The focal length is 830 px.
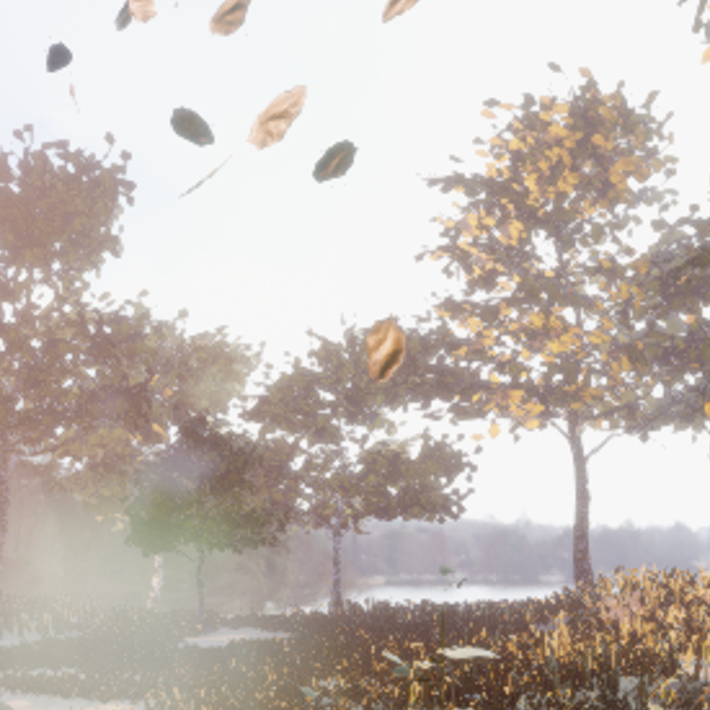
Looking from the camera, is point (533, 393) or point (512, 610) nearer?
point (512, 610)

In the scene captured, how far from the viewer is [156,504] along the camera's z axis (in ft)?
109

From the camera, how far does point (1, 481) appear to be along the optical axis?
146 feet

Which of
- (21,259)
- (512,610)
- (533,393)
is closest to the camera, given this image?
(512,610)

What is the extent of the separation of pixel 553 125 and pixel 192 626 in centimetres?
3712

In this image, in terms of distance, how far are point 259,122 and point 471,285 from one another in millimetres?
54784

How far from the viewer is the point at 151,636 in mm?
27771

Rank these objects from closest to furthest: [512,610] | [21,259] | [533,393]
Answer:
[512,610]
[21,259]
[533,393]

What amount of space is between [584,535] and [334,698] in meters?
40.6

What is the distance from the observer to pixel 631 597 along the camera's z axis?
117ft

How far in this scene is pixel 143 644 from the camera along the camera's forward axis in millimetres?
26370

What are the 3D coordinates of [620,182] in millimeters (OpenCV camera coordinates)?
(14776, -9748, 53192)

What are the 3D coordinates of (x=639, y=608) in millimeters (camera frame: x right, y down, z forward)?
(10953, 10311, 35057)

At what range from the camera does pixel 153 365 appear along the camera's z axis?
51.8 meters

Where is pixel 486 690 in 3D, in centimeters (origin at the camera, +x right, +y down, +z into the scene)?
(258, 697, 1729)

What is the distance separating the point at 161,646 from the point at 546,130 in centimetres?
4382

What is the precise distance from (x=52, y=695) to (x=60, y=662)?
15.5 ft

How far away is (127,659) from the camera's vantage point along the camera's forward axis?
72.3 ft

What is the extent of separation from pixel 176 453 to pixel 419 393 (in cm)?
1808

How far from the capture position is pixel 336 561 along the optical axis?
177ft

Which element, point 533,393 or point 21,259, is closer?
point 21,259

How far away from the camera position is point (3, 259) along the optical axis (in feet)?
146
